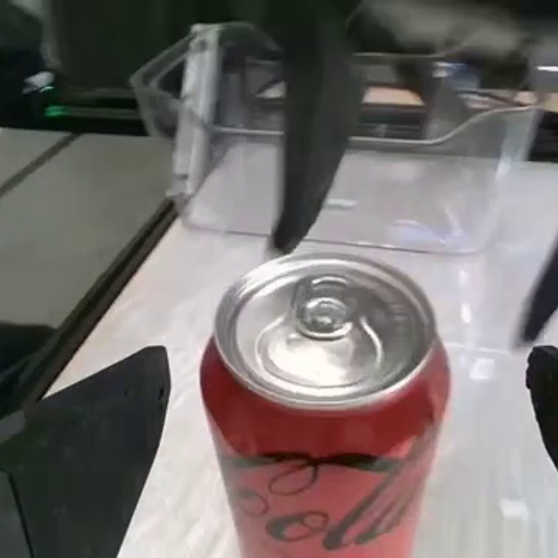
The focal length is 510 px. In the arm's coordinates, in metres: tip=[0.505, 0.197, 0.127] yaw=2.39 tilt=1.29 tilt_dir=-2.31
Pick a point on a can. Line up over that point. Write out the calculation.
Can: pixel (327, 386)
Spot straight below the gripper: (352, 367)
Gap right in the picture ≈ -0.006 m
Gap up in the picture ≈ -0.008 m
Picture right, in the arm's axes = (cos(yaw), sin(yaw)) = (cos(2.39), sin(2.39)) = (-0.731, 0.683)
Picture up, in the arm's axes = (-sin(yaw), cos(yaw)) = (-0.683, -0.731)
Move = gap right × picture right + gap up × picture up = -0.006 × (-0.731, 0.683) + (-0.008) × (-0.683, -0.731) = (0.010, 0.002) m
New position = tip + move = (0.505, 0.197) + (0.010, 0.002) = (0.515, 0.199) m
Length of the move = √(0.010² + 0.002²) = 0.010 m
Lined up to begin with (within 0.02 m)? 0.010 < 0.02, so yes
